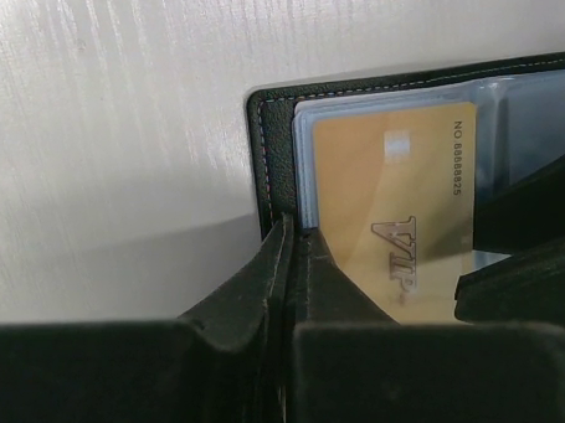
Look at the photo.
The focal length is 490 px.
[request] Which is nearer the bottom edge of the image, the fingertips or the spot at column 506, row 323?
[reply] the spot at column 506, row 323
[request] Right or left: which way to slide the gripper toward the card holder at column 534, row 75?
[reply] right
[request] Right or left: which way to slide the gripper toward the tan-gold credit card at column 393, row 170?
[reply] right
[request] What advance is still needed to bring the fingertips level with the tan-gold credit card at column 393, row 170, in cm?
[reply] 1.7 centimetres
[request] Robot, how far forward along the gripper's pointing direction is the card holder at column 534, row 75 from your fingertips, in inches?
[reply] 2.1 inches
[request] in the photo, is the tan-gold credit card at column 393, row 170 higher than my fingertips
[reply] yes
